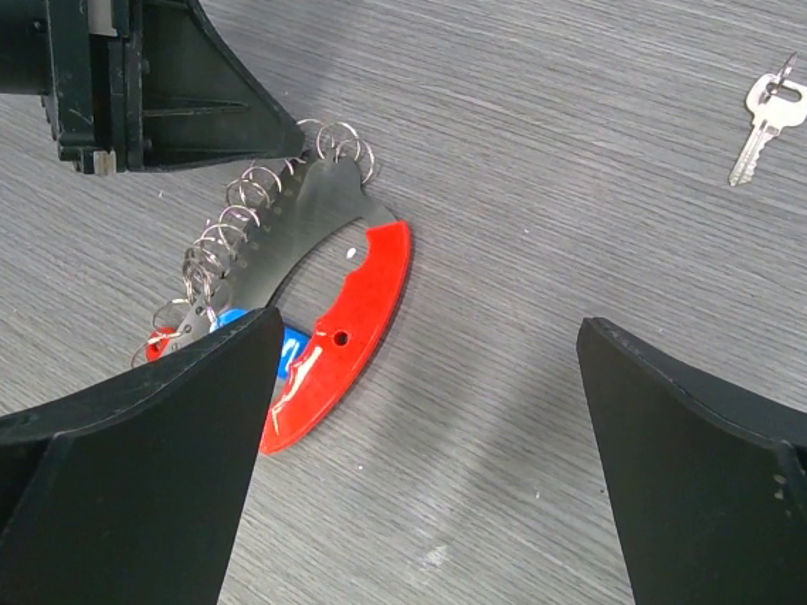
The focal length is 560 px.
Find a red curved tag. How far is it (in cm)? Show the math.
Location: (346, 335)
Opposite edges: (282, 448), (407, 224)
Apparent size = √((407 - 282)² + (448 - 224)²) = 257 px
Real size ≈ 11.3 cm
Depth = focal length · real size / apparent size = 560 · 11.3 / 257 = 24.6 cm
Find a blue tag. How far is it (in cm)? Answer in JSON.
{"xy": [299, 339], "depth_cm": 25.3}
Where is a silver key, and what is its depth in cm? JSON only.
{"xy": [776, 112], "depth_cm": 23.4}
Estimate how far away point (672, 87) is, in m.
0.25
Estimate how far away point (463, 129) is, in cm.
26.4
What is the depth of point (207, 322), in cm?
26.7
